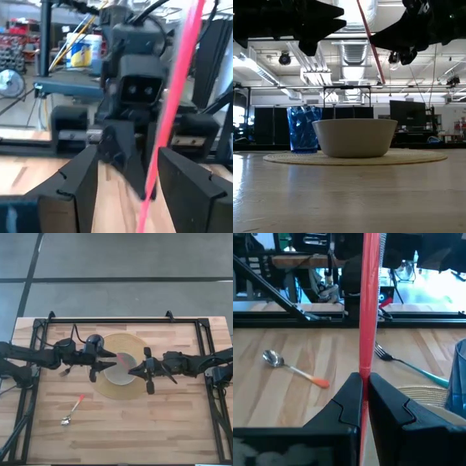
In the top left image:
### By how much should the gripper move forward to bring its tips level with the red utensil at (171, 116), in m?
0.022

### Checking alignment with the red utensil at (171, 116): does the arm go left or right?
right

